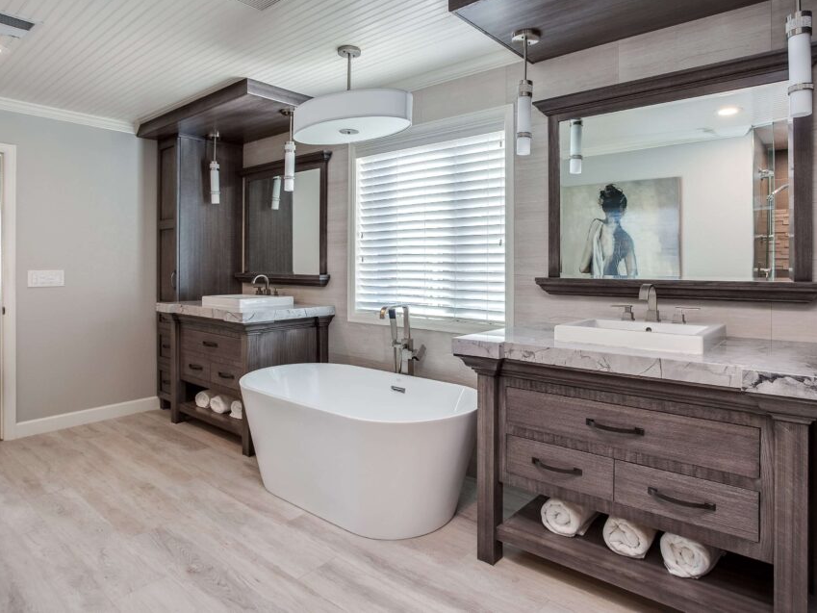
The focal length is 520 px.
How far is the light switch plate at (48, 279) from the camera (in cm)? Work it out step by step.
Opposite edges: (27, 278), (64, 278)
Real span ≈ 27.7 cm
Apparent span = 64 - 27 = 37 px
Distance = focal length × real span / apparent span = 520 × 27.7 / 37 = 389.3 cm
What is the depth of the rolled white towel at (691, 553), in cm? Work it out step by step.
Opposite edges: (659, 539), (719, 560)
Real span ≈ 21.3 cm
Apparent span = √((719 - 659)² + (560 - 539)²) = 64 px
Distance = focal length × real span / apparent span = 520 × 21.3 / 64 = 173.1 cm
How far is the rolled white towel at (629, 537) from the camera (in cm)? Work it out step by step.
Opposite edges: (602, 528), (651, 545)
Real span ≈ 18.6 cm
Apparent span = √((651 - 602)² + (545 - 528)²) = 52 px
Distance = focal length × real span / apparent span = 520 × 18.6 / 52 = 186.0 cm
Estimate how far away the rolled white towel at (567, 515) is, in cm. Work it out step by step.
Opposite edges: (540, 509), (588, 526)
Real span ≈ 20.0 cm
Apparent span = √((588 - 540)² + (526 - 509)²) = 51 px
Distance = focal length × real span / apparent span = 520 × 20.0 / 51 = 203.9 cm
